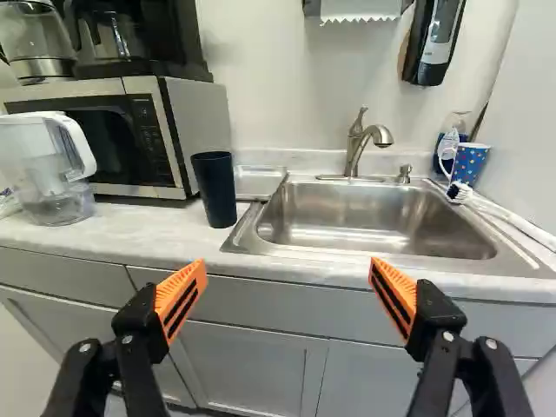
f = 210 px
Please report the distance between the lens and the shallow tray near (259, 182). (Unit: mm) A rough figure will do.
763 mm
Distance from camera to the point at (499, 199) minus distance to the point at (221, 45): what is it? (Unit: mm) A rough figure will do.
-134 mm
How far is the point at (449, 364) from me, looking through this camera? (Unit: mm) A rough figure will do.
91 mm
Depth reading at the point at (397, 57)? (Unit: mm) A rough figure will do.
680 mm
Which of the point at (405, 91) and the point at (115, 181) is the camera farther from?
the point at (405, 91)
